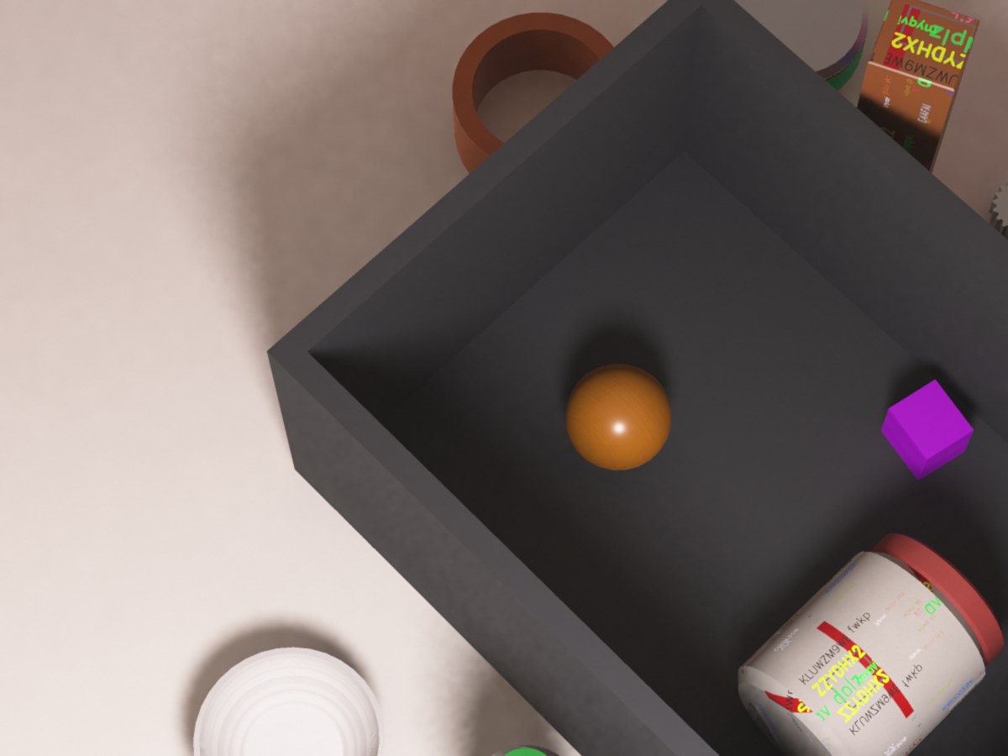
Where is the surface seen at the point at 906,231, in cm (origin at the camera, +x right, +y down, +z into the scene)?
(20.5, -7.4, 139.5)

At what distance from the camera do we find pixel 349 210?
5.060 feet

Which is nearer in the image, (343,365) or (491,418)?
(343,365)

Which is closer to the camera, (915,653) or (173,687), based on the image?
(915,653)

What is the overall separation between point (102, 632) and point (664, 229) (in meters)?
0.381

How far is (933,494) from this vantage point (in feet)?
4.838

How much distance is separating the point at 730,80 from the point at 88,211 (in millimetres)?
374

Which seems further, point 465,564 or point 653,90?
point 653,90

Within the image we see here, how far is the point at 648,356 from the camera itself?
4.938ft

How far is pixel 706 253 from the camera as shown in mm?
1528

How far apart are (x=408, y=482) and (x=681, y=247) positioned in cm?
29.5

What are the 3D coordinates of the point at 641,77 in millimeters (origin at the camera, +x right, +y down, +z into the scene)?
(70, -154, 1406)

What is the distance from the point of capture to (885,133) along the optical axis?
136.8cm

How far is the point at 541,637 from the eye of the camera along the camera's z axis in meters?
1.300

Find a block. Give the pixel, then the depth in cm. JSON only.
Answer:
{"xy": [926, 429], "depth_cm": 145.2}

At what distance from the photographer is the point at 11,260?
5.028ft

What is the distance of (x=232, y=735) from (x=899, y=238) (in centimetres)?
42.9

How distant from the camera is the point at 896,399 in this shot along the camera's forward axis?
1.495 m
